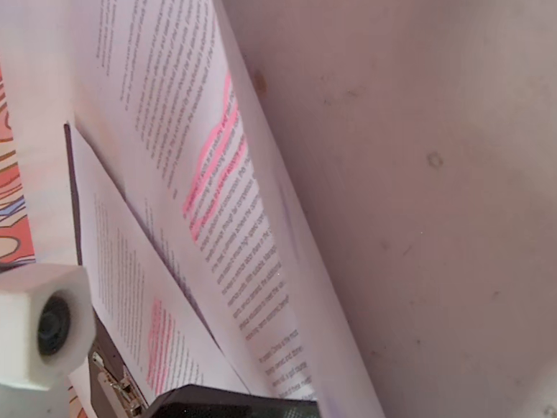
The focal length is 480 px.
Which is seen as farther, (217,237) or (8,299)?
(217,237)

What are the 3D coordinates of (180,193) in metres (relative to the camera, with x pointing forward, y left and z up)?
(0.264, 0.051, 0.007)

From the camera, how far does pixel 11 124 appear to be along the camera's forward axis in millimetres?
575

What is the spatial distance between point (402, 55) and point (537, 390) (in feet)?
0.293

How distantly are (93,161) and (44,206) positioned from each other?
24.8 cm

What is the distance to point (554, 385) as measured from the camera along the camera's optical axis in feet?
0.377

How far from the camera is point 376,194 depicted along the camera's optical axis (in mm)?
147

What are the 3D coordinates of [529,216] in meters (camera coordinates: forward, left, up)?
(0.109, -0.059, -0.002)

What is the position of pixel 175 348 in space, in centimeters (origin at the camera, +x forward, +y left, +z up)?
(34.8, 7.1, -9.3)

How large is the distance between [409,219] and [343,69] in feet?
0.150

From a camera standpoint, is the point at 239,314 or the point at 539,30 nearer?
the point at 539,30

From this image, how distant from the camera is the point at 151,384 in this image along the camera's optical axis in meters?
0.439

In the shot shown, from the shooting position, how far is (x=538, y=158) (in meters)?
0.103

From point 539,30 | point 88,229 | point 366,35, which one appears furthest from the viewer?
point 88,229

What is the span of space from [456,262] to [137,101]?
0.200m

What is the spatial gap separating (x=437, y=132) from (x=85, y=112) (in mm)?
288

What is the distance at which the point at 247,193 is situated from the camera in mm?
211

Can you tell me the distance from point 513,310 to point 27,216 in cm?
69.0

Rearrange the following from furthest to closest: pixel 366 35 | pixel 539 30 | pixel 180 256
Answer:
pixel 180 256 → pixel 366 35 → pixel 539 30

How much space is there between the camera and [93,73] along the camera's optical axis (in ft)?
1.034

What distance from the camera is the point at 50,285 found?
166 mm

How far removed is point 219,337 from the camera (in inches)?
10.92

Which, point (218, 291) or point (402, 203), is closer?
point (402, 203)
